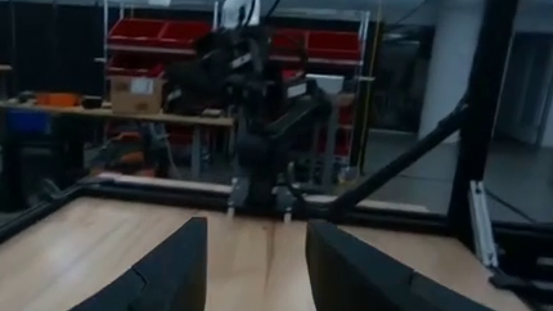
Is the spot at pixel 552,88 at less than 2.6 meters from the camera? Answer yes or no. No
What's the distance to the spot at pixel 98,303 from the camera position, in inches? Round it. 2 inches
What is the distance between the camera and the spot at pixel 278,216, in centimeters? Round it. 79 centimeters
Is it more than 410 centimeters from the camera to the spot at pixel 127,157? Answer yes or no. No
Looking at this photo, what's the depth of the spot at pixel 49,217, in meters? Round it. 0.66 meters
